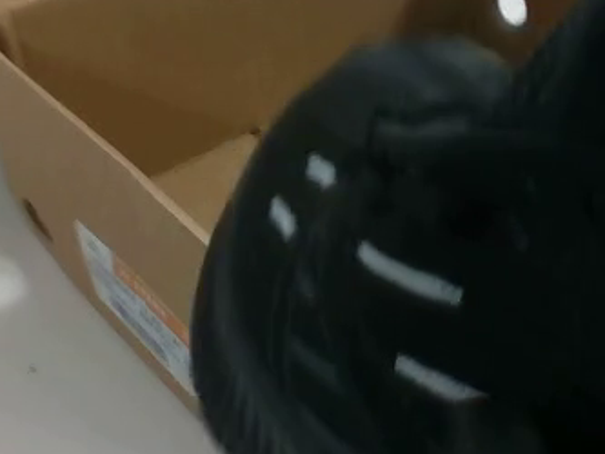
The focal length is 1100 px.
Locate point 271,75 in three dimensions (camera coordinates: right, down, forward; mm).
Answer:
(-18, -87, 637)

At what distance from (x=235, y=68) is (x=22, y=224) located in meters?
0.142

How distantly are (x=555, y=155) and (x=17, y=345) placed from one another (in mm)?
452

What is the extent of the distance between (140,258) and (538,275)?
0.348 metres

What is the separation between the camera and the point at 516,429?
0.103 meters

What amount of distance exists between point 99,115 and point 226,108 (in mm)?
80

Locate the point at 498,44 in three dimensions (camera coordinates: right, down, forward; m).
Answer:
(0.125, -0.116, 0.700)

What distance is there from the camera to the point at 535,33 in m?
0.670

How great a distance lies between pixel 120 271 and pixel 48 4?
14.1cm

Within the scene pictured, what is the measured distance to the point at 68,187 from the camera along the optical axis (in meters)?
0.488

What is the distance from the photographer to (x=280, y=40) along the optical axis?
62.8cm

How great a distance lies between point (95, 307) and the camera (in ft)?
1.776

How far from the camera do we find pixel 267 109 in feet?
2.136

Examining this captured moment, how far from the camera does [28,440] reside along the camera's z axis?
1.592 feet

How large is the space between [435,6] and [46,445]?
367 millimetres

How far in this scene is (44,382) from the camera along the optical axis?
1.676 ft

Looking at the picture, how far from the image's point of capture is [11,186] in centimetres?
57.1

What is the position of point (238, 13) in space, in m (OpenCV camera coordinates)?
(-0.034, -0.115, 0.600)

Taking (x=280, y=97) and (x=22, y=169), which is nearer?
(x=22, y=169)
